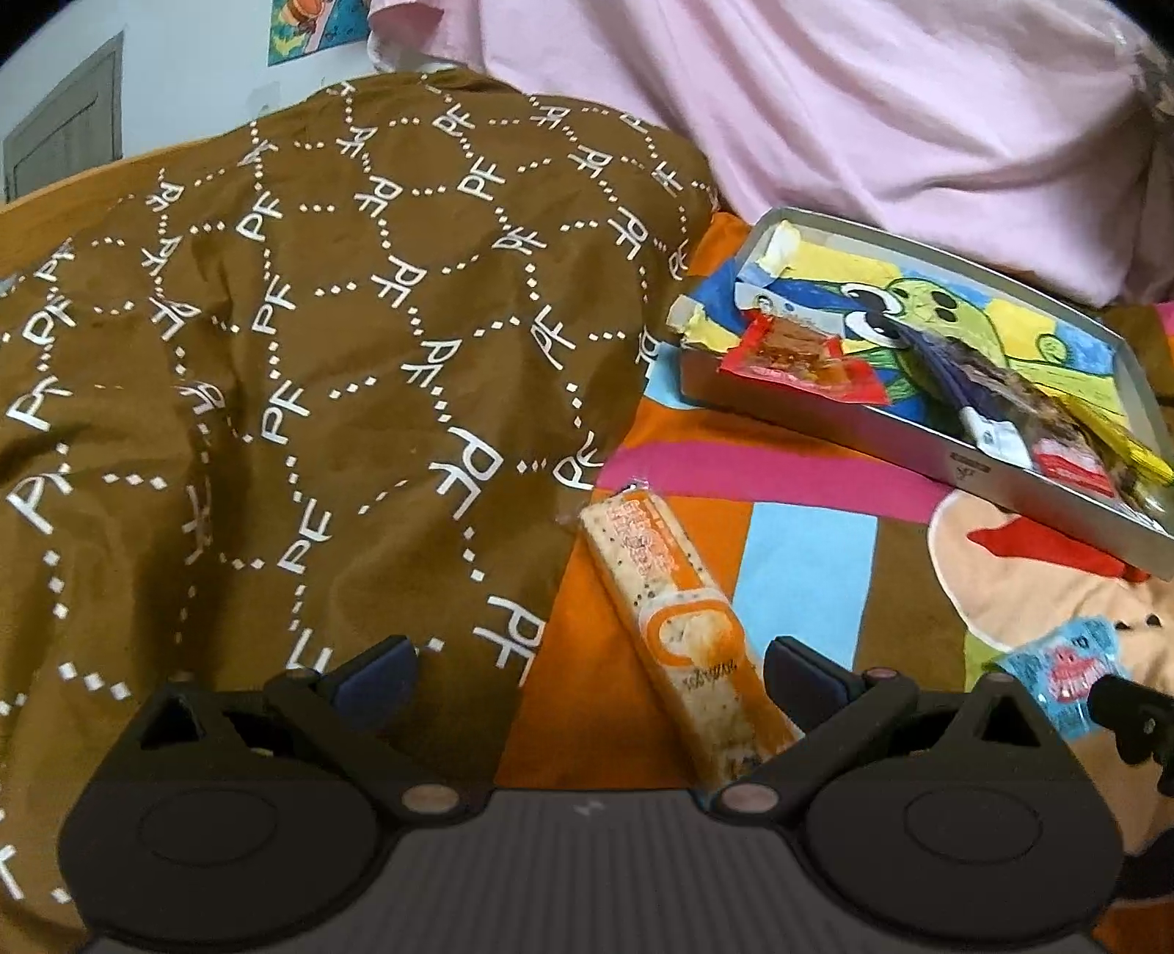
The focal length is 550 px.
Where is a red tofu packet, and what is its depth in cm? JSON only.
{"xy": [784, 352], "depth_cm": 27.1}
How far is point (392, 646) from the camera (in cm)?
12.4
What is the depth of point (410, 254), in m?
0.28
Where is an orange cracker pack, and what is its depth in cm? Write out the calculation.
Pixel: (698, 660)
Opposite edges: (639, 654), (732, 609)
Size in the image = sqrt((732 - 639)**2 + (654 - 609)**2) = 103 px
Physical size ~ 3.6 cm
Depth = focal length * physical size / size in the image = 550 * 3.6 / 103 = 19.2 cm
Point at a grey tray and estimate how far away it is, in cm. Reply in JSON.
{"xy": [866, 428], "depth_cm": 25.1}
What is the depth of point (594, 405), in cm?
26.9
